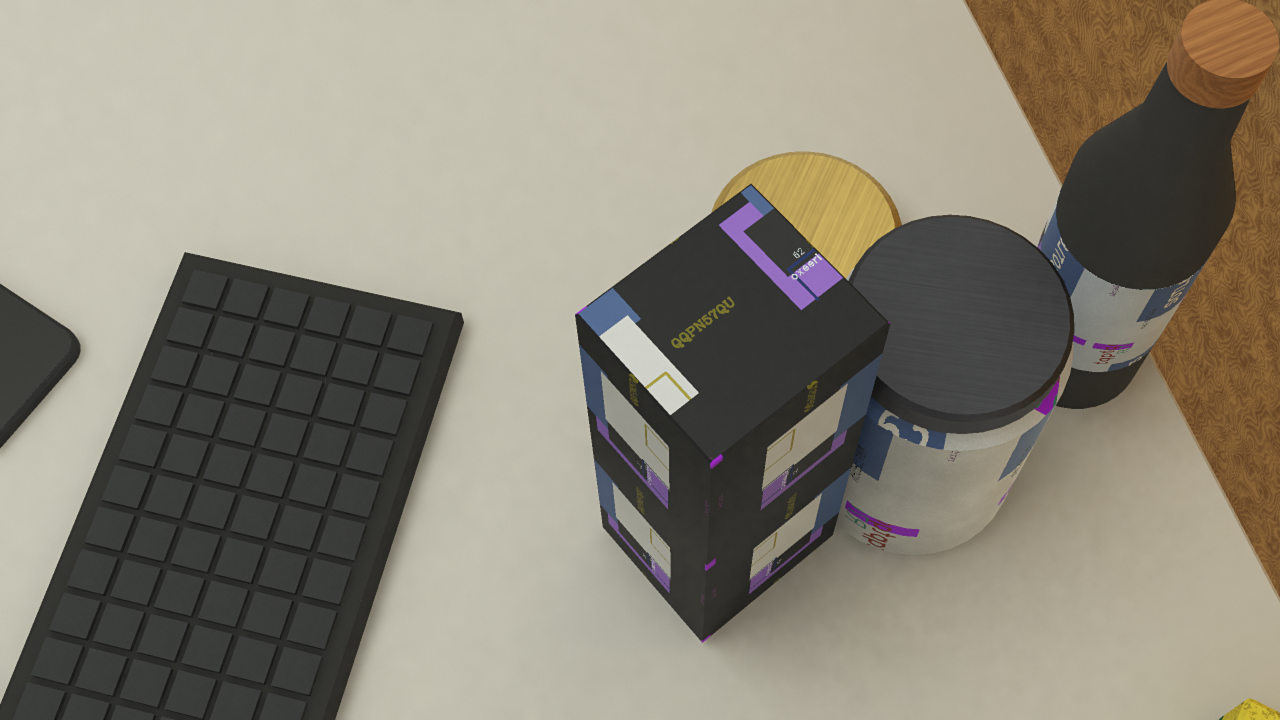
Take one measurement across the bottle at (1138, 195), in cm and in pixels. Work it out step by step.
True span ≈ 5.8 cm
Endpoints: (1075, 156), (1216, 243)
Span in the image = √((1216 - 1075)² + (243 - 156)²) = 166 px
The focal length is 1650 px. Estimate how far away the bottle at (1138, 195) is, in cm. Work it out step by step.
Distance from the camera = focal length × true span / span in the image = 1650 × 5.8 / 166 = 57.7 cm
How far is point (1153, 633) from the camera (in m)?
0.674
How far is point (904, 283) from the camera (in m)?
0.579
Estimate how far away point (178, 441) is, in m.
0.699
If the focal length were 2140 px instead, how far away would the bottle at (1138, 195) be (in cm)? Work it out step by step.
Distance from the camera = focal length × true span / span in the image = 2140 × 5.8 / 166 = 74.8 cm
